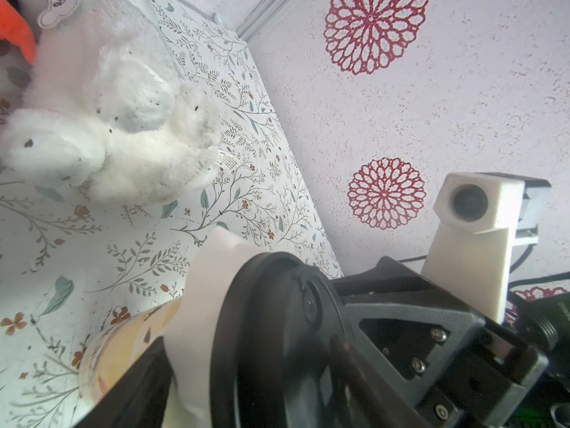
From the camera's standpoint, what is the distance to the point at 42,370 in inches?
5.61

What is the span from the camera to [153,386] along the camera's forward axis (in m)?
0.060

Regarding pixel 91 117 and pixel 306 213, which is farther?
pixel 306 213

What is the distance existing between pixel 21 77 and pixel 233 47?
0.427 meters

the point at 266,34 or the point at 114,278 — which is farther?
the point at 266,34

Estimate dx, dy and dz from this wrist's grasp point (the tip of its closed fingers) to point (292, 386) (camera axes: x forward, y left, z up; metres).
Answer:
(-0.022, -0.014, 0.001)

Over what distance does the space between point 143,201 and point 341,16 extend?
0.624 metres

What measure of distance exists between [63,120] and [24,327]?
13.3cm

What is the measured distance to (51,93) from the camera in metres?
0.147

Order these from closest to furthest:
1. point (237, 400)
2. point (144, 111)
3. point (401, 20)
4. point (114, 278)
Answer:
point (237, 400) → point (144, 111) → point (114, 278) → point (401, 20)

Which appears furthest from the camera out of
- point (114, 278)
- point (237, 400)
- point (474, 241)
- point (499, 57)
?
point (499, 57)

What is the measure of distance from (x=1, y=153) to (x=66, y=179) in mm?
33

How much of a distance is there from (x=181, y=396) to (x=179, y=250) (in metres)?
0.203

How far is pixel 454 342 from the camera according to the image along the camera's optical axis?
0.429 ft

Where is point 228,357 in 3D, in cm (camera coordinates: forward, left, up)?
(6.9, 1.7, -3.9)

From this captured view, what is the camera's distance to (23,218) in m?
0.154

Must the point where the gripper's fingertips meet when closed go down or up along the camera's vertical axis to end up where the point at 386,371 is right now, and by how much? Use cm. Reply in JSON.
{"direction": "down", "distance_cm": 2.4}

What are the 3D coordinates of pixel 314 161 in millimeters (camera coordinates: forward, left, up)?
(693, -78, 140)

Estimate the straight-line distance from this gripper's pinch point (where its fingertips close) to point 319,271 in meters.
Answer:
0.039

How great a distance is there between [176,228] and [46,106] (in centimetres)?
14.8

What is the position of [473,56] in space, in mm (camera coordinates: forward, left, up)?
(510, -360, 286)

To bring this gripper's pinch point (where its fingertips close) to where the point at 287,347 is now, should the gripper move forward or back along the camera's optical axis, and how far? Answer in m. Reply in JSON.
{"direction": "back", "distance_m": 0.019}

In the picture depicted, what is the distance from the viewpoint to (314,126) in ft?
2.197

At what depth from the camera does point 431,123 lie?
56.4cm

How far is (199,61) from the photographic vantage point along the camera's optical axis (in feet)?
1.315

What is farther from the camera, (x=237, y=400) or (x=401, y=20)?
(x=401, y=20)

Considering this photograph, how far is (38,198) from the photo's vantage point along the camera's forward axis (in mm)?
165
